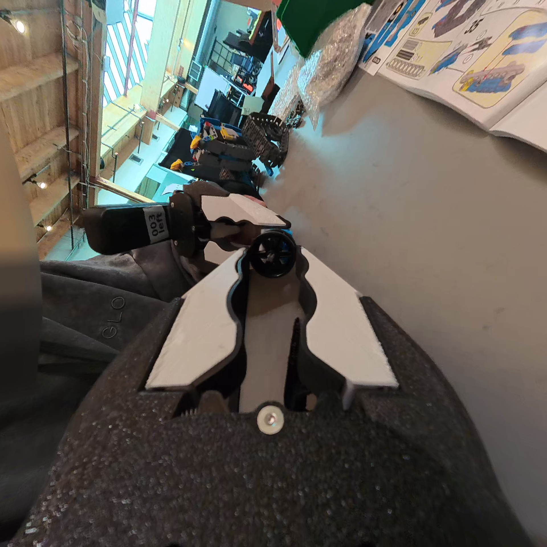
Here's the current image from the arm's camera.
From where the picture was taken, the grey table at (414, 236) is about 14.6 cm away.
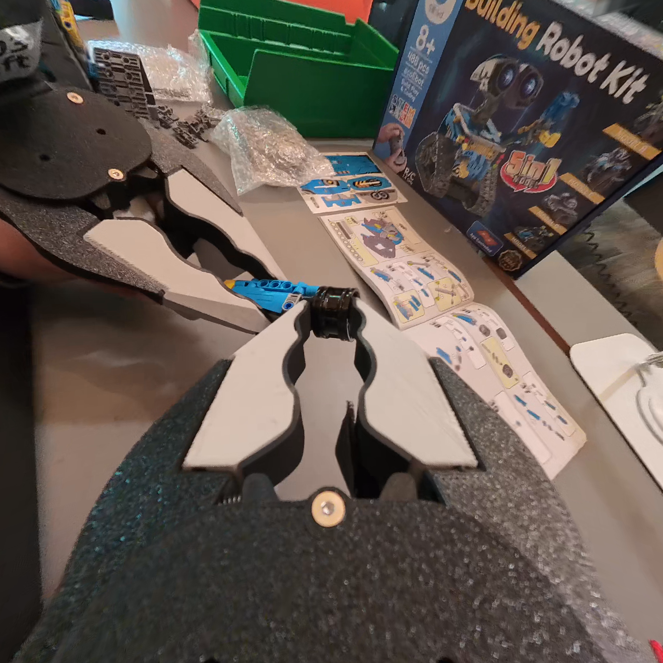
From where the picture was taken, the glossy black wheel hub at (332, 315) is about 14.4 cm away.
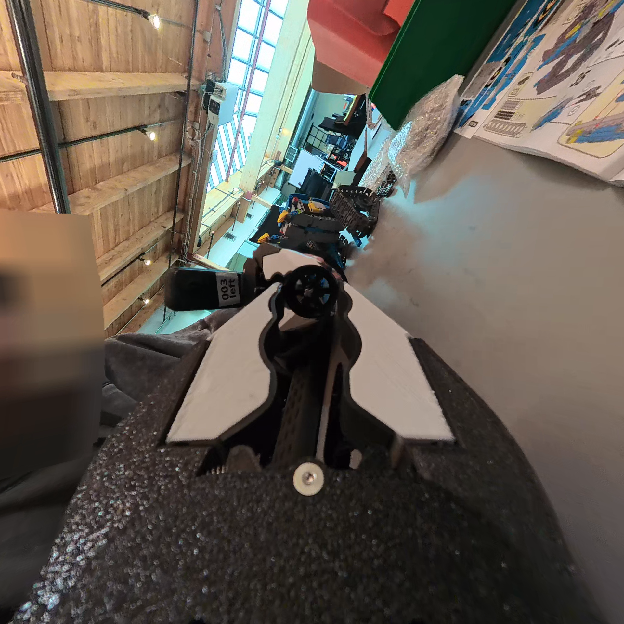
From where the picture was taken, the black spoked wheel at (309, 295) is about 14.8 cm away.
